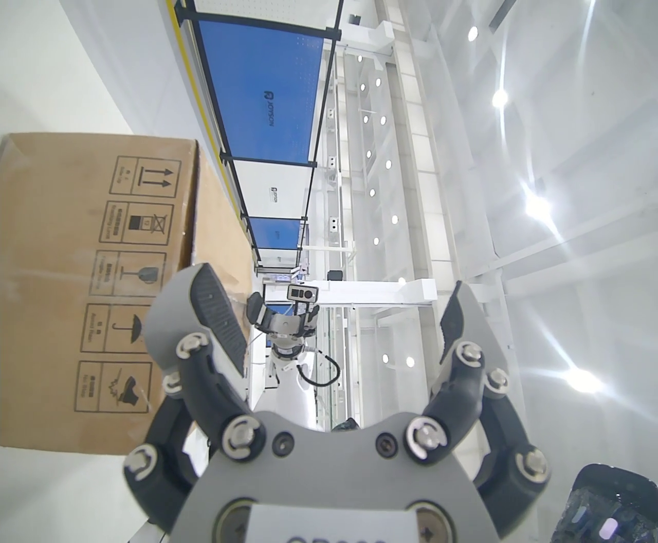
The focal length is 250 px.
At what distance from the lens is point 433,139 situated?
18.453 ft

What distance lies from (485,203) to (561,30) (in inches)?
106.76

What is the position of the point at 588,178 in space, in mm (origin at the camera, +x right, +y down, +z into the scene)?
(3259, -1211, 2914)

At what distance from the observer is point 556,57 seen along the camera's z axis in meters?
3.042

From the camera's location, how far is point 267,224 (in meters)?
4.686

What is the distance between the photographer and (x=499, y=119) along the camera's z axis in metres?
4.063

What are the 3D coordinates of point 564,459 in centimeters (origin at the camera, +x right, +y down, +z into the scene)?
(303.1, 249.2, 290.4)

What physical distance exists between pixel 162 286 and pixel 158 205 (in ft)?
0.206

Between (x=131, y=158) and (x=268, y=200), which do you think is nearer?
(x=131, y=158)

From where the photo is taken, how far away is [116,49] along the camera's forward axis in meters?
1.091

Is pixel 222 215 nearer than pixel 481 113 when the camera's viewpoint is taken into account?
Yes

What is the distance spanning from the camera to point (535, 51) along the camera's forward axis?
3329mm

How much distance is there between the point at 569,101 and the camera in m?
2.986

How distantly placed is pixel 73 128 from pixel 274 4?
2.251 m

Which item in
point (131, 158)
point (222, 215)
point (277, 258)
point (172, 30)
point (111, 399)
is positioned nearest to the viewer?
point (111, 399)

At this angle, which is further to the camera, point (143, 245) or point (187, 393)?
point (143, 245)

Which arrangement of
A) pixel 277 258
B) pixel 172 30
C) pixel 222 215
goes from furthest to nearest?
1. pixel 277 258
2. pixel 172 30
3. pixel 222 215

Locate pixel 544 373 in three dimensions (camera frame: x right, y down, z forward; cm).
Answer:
(300.8, 146.7, 338.2)

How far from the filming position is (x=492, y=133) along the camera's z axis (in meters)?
4.240

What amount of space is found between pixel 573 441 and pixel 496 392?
15.170 ft

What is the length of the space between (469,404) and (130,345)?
19.8 cm

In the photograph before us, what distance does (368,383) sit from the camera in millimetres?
6437

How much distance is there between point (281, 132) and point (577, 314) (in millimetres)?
4339
